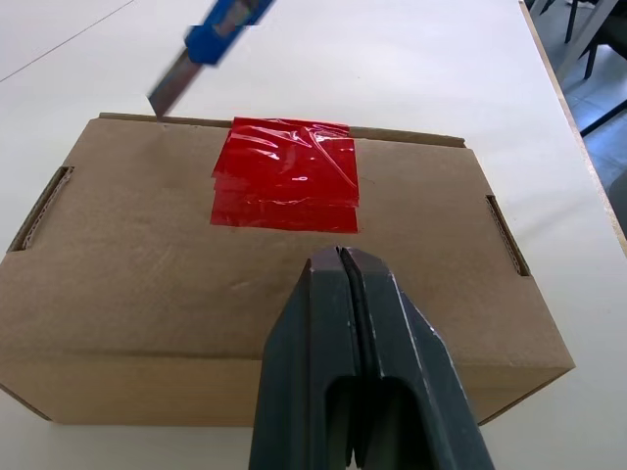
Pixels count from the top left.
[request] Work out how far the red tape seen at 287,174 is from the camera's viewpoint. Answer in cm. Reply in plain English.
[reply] The red tape seen at 287,174 sits 13.7 cm from the camera.
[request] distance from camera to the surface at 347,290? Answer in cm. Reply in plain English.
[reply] The surface at 347,290 appears at a camera distance of 6.7 cm.
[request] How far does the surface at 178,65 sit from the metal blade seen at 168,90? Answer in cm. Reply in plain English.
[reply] distance from the metal blade seen at 168,90 to the surface at 178,65 is roughly 1.2 cm
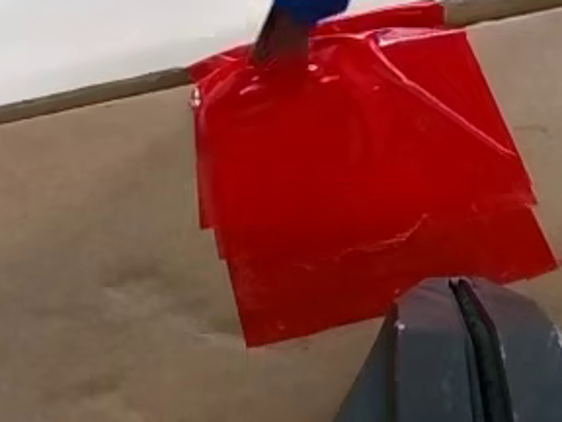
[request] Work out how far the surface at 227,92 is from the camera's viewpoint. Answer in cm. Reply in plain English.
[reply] The surface at 227,92 sits 13.2 cm from the camera.
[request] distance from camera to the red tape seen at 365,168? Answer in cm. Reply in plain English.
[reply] The red tape seen at 365,168 appears at a camera distance of 11.8 cm.
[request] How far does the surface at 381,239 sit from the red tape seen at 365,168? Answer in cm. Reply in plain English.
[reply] distance from the red tape seen at 365,168 to the surface at 381,239 is roughly 1.3 cm
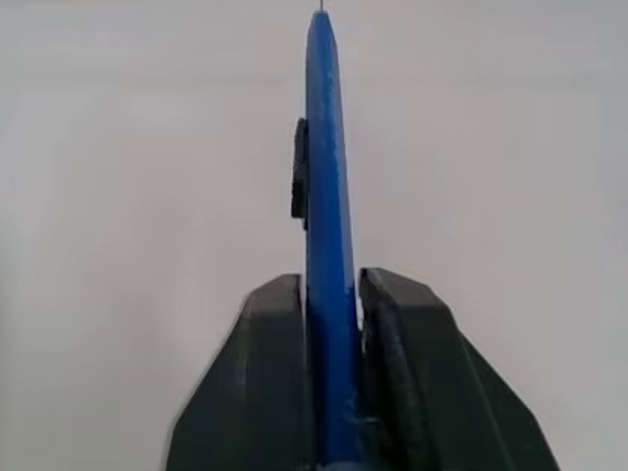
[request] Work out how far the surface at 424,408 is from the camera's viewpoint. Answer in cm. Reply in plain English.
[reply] The surface at 424,408 sits 6.1 cm from the camera.
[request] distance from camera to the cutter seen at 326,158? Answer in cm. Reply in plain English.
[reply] The cutter seen at 326,158 appears at a camera distance of 10.0 cm.
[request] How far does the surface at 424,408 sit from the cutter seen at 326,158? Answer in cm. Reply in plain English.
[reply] distance from the cutter seen at 326,158 to the surface at 424,408 is roughly 5.0 cm
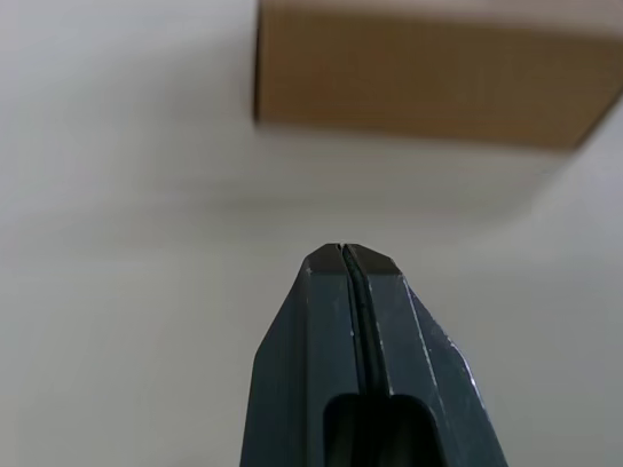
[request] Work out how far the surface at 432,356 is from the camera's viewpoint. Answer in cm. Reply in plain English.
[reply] The surface at 432,356 sits 6.1 cm from the camera.
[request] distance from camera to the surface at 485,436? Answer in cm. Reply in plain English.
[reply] The surface at 485,436 appears at a camera distance of 5.5 cm.
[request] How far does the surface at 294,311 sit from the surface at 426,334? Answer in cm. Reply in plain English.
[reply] distance from the surface at 426,334 to the surface at 294,311 is roughly 2.0 cm
